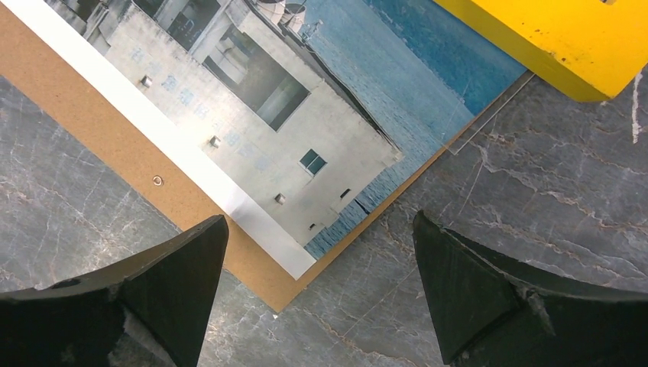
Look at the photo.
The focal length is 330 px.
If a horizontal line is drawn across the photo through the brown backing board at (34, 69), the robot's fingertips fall below it.
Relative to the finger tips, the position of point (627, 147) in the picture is higher.
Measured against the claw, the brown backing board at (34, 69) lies left.
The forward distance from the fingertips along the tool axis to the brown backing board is 5.9 cm.
